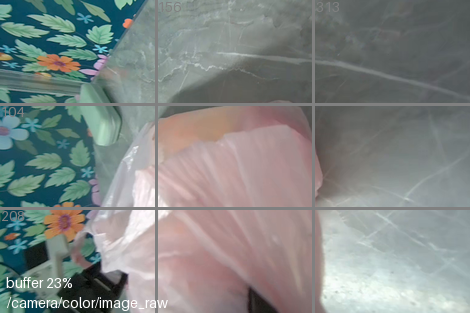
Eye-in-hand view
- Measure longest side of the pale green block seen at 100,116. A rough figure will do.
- Approximately 6 inches
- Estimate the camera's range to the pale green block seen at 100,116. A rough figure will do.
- Approximately 18 inches
